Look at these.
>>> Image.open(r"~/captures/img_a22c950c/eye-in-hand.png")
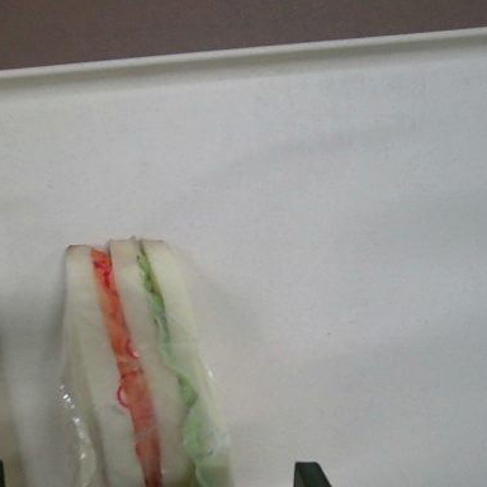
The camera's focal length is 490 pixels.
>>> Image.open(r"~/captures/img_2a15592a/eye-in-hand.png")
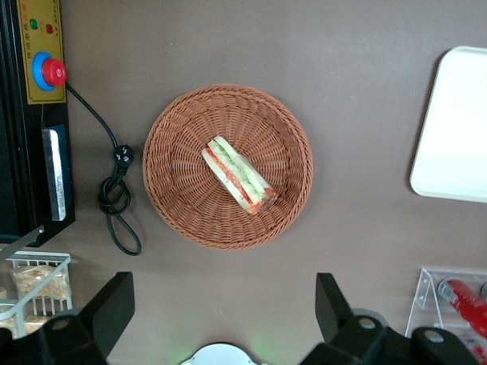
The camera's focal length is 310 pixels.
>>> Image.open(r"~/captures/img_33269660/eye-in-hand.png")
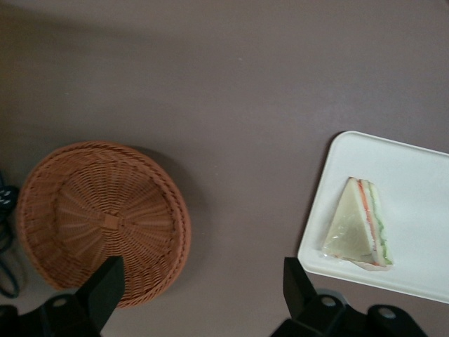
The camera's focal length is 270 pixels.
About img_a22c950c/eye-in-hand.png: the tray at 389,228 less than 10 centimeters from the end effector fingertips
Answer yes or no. no
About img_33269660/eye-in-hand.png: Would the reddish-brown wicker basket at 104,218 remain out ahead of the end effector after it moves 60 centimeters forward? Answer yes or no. no
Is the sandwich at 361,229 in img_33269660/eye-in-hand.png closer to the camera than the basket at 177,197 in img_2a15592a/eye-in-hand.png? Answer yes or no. yes
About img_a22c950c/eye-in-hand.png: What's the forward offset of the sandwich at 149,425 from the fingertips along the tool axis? 1.1 centimeters
